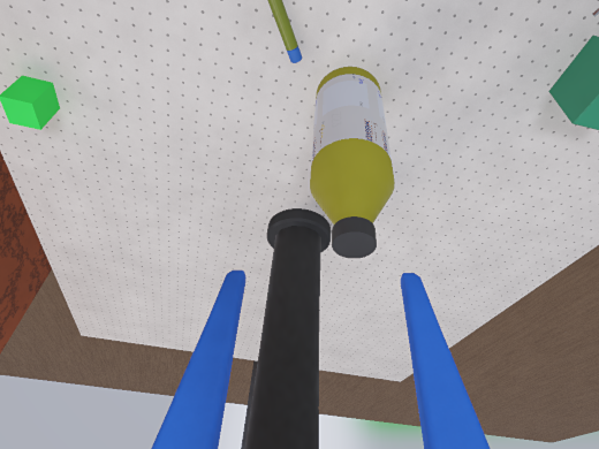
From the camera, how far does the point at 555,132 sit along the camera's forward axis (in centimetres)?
38.1

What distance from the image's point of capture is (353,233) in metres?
0.239

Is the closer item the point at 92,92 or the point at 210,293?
the point at 92,92

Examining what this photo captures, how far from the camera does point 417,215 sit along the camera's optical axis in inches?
19.51

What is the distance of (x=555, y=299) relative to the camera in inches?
87.26

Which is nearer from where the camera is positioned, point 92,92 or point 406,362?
point 92,92

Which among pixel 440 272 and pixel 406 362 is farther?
pixel 406 362

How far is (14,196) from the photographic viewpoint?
74.2cm

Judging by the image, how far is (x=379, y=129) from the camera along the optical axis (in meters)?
0.290

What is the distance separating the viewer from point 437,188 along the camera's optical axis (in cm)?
45.4

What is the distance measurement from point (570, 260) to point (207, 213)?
1.771 feet

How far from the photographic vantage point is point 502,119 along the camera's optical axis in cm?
37.3

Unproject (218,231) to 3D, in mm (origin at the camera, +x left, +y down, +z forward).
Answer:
(118, 10, 552)

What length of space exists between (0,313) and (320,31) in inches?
34.03

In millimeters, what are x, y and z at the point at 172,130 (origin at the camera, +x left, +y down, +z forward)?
(141, -105, 415)

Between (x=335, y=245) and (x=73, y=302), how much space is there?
0.701 metres

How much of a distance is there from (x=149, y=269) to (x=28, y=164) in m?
0.245
